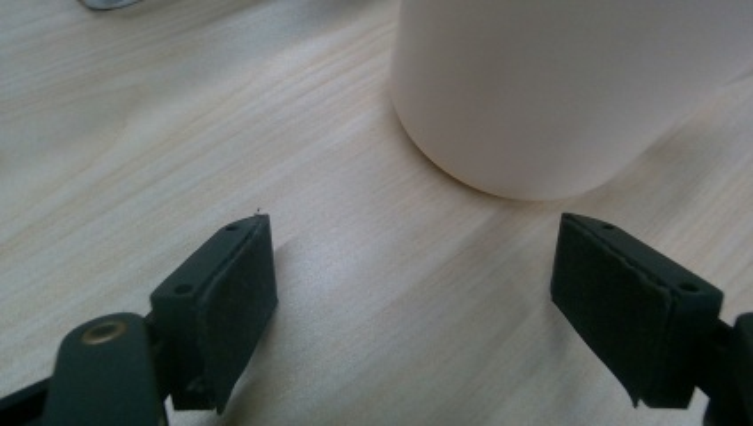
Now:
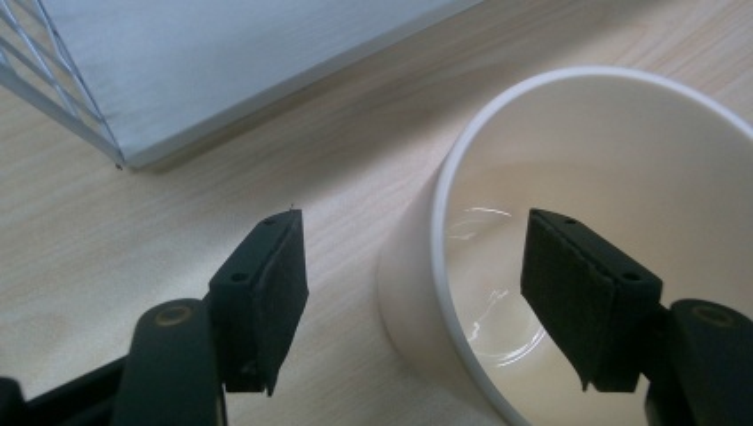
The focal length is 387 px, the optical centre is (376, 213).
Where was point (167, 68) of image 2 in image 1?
out of view
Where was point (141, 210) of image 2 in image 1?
[106, 49]
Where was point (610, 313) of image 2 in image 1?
on the gripper
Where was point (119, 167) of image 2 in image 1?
[80, 0]
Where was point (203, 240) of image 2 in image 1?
[181, 74]
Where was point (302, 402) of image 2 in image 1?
[313, 230]
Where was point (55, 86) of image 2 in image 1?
out of view
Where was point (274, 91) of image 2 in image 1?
out of view
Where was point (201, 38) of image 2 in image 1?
out of view
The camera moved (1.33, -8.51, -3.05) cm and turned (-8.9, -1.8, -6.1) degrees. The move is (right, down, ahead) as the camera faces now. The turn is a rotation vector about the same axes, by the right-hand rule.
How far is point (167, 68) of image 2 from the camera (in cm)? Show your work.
In image 1: out of view, so can't triangulate
Depth by eye ≈ 15.5 cm
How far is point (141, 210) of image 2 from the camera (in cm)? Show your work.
In image 1: (106, 49)
Lens distortion: small
With the camera's turn undone = (106, 49) rotated by (8.9, 1.8, 6.1) degrees = (124, -53)
Shift in y = -53 − 210 = -263 px
Pixels from centre = -53 − 213 = -266 px
Depth = (focal length × move down − pixels from centre × move ahead) ÷ shift = (387 × (-8.51) − (-266) × (-3.05)) ÷ (-263) = (-3293.37 − 811.3) ÷ (-263) = -4104.67 ÷ (-263) = 15.6 cm
